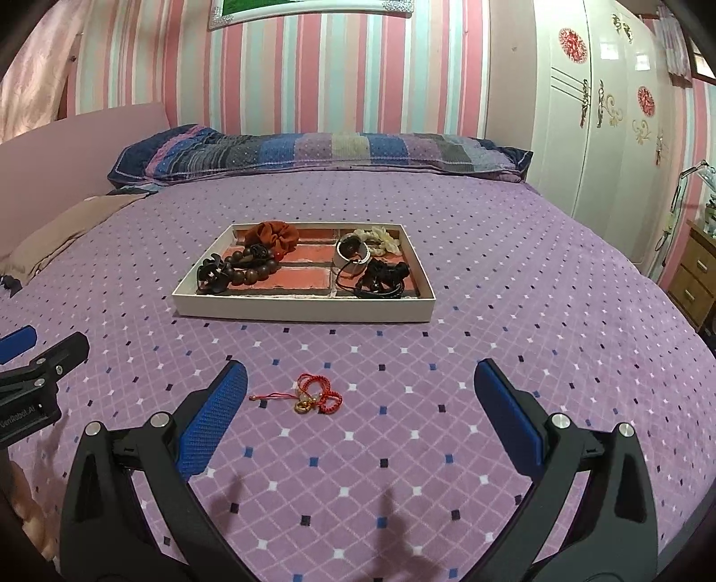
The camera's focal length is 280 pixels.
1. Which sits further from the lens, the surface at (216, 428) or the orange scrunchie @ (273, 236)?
The orange scrunchie @ (273, 236)
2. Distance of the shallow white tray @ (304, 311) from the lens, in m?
Approximately 0.309 meters
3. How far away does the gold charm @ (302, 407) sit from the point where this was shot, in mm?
Approximately 222 millimeters
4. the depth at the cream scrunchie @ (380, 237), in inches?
Approximately 18.6 inches
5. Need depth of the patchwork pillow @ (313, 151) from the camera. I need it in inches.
Approximately 42.2 inches
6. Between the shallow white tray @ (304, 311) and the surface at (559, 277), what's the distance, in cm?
Approximately 45.0 centimeters
